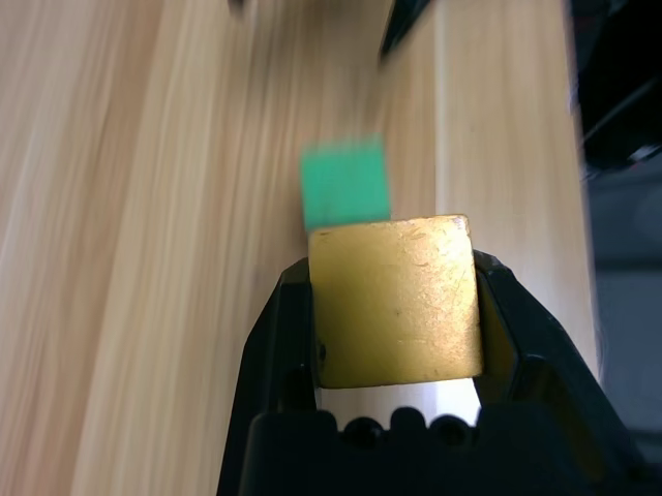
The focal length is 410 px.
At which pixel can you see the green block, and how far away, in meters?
[347, 186], 0.193 meters

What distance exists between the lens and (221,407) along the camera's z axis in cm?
24.9

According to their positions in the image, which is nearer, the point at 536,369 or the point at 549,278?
the point at 536,369

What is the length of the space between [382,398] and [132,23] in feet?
1.117

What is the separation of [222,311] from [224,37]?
21.0 centimetres

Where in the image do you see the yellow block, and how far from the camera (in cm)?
(398, 300), 9.9 cm

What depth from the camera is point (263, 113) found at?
295 mm

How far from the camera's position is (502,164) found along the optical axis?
0.877ft

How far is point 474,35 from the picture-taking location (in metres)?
0.292

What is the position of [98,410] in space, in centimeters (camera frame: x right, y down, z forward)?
(-14.7, 10.1, 25.6)

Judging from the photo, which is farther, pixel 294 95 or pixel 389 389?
pixel 294 95

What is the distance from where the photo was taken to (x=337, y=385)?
3.93 inches

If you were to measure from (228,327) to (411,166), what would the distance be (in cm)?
15.9

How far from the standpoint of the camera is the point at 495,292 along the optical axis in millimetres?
94

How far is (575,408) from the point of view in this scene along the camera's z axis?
0.069m

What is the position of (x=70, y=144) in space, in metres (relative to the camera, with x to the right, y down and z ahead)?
(-0.196, -0.080, 0.305)

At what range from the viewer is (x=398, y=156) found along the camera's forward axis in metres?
0.276

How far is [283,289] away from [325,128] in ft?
0.679

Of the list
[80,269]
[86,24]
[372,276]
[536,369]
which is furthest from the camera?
[86,24]
